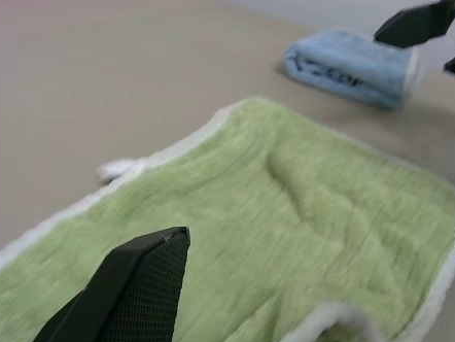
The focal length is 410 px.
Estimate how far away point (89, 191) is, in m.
0.22
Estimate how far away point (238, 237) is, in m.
0.21
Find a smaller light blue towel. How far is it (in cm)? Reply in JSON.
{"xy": [355, 67], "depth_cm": 42.1}
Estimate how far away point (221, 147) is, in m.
0.27
